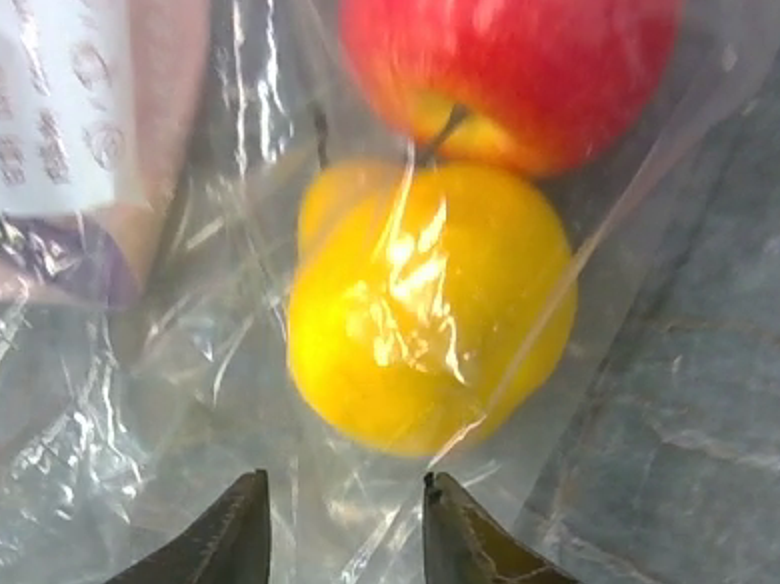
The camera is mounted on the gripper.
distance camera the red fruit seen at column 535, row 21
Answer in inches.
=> Around 6 in
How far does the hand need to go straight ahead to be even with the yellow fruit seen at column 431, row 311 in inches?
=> Around 2 in
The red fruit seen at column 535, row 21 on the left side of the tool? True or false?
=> False
